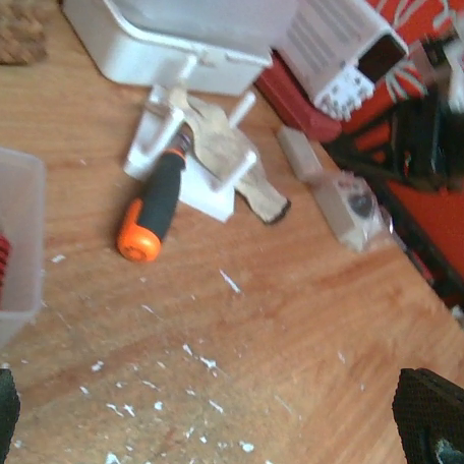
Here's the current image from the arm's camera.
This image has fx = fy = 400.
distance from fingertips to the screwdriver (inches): 9.4
